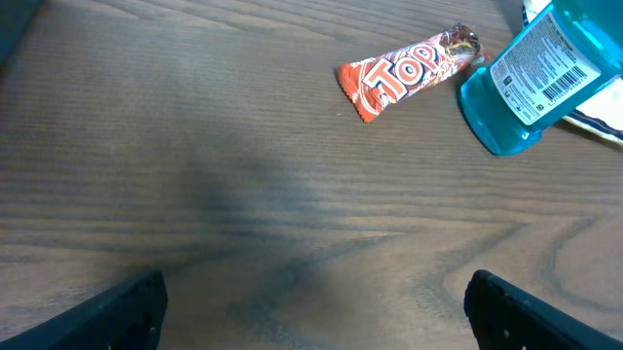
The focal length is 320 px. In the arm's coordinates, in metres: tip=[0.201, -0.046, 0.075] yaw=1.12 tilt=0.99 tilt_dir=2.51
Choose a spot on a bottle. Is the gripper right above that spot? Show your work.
Bottle: at (559, 63)
Spot straight below the gripper: (268, 314)
Gap right in the picture ≈ 0.168 m
Gap up in the picture ≈ 0.149 m
Picture right, in the arm's axes = (cos(yaw), sin(yaw)) = (cos(1.12), sin(1.12)) = (0.436, 0.900)
Picture up, in the arm's axes = (-sin(yaw), cos(yaw)) = (-0.900, 0.436)
Move = gap right × picture right + gap up × picture up = 0.168 × (0.436, 0.900) + 0.149 × (-0.900, 0.436) = (-0.061, 0.216) m
New position = tip + move = (0.201, -0.046) + (-0.061, 0.216) = (0.140, 0.170) m
Distance to move = √((-0.061)² + 0.216²) = 0.224 m
Lined up (within 0.02 m)? 0.224 ≥ 0.02, so no
